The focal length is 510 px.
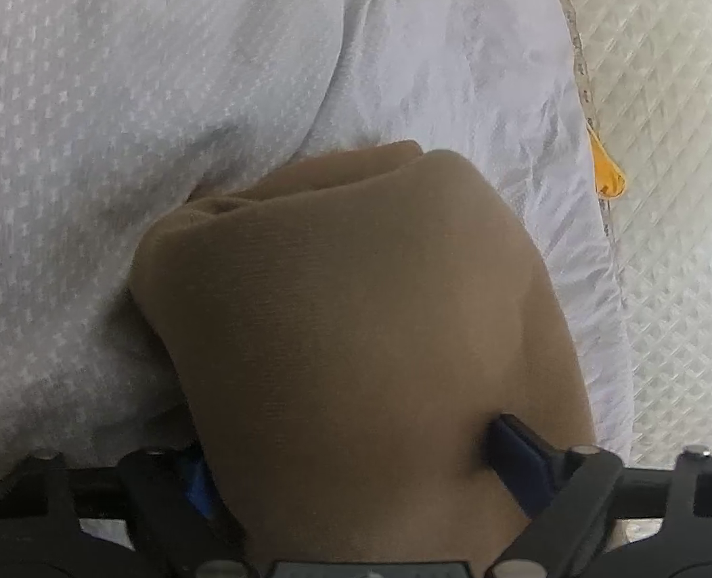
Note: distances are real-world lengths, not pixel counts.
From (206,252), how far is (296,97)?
16.0cm

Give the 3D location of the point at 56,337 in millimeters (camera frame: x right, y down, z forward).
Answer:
(-84, 12, 124)

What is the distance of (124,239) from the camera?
0.500 feet

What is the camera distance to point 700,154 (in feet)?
2.893

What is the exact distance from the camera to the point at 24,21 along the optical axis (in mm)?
111

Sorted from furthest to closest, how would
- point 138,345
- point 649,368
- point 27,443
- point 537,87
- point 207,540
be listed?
1. point 649,368
2. point 537,87
3. point 138,345
4. point 27,443
5. point 207,540

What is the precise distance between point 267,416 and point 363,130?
23.8 centimetres

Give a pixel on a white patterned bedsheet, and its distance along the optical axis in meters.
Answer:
[1, 151], 0.110 meters

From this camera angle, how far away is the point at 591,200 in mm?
753

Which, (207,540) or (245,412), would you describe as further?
(245,412)

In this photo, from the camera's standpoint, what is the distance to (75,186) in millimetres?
134

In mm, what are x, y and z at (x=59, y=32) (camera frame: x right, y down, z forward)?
(-92, -80, 123)

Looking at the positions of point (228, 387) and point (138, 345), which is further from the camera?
point (138, 345)

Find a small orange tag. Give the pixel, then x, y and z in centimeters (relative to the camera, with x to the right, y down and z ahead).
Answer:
[608,172], at (49.8, -23.8, 91.5)

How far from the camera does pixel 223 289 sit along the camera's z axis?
0.111 meters

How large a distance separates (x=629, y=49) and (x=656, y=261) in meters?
0.469

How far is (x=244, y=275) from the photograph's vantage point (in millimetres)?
111

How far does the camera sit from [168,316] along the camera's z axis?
11.6cm

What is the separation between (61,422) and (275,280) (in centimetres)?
7.5
